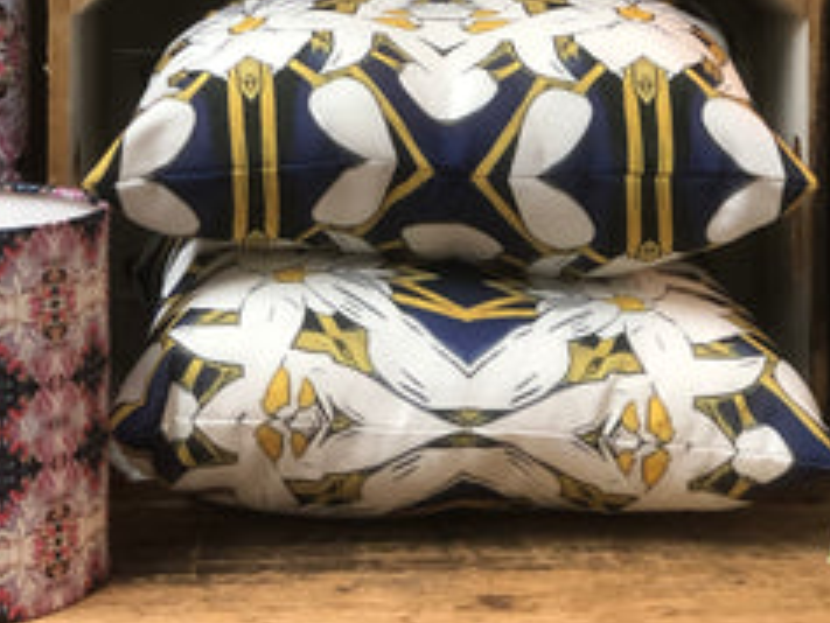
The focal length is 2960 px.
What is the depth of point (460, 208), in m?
1.79
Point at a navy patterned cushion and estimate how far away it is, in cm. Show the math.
Location: (453, 127)
Edge pixels: (131, 120), (803, 162)
Span in pixels = √((803 − 131)² + (162 − 120)²) = 673 px
Physical span ≈ 40.8 cm
Distance = focal length × physical span ÷ span in pixels = 2960 × 40.8 ÷ 673 = 179.4 cm
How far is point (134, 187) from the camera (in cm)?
178.6
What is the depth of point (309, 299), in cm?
182.1
